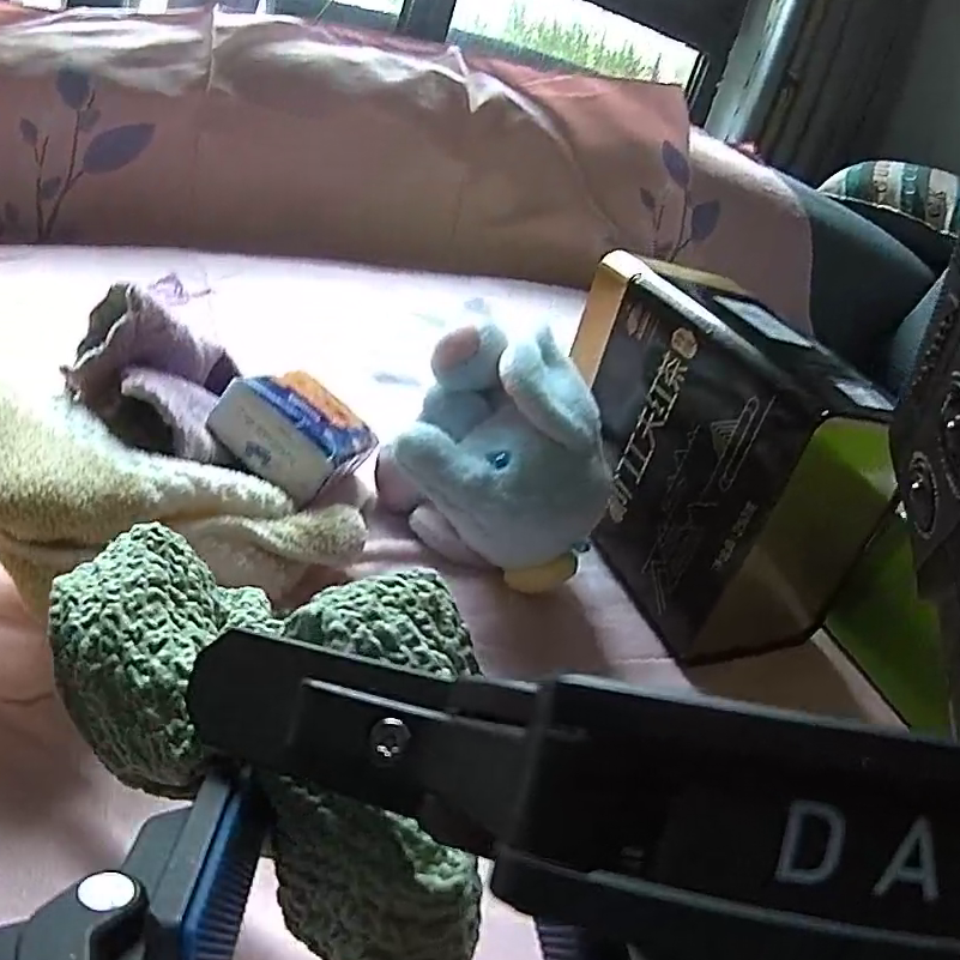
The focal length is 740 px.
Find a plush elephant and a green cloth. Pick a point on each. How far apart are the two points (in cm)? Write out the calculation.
Plush elephant: pixel (502, 474), depth ≈ 25.7 cm
Green cloth: pixel (375, 895), depth ≈ 9.4 cm
Offset in the image plane ≈ 8.8 cm
Depth offset = 25.7 - 9.4 = 16.3 cm
Total distance = √(offset in the image plane² + depth offset²) = √(8.8² + 16.3²) = 18.5 cm
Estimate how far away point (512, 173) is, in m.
0.615
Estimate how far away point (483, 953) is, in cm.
17.3
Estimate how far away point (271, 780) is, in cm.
10.4
